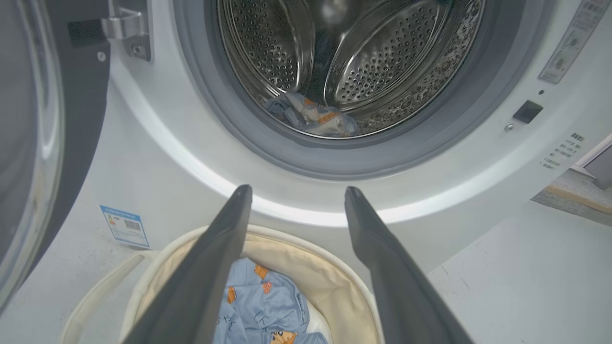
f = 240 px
Question: Can you tell me which is farther away, pixel x=359, y=232 or pixel x=300, y=232? Tell me briefly.
Answer: That's pixel x=300, y=232.

Question: Camera distance of pixel x=449, y=129? Tell me briefly.
Answer: Approximately 26.8 centimetres.

Question: Give me the range from the camera to pixel x=487, y=33. Tell me briefly.
Answer: 22.7 centimetres.

Question: Is the separation between pixel x=551, y=191 and the camera under 200 centimetres? Return a boolean.
Answer: true

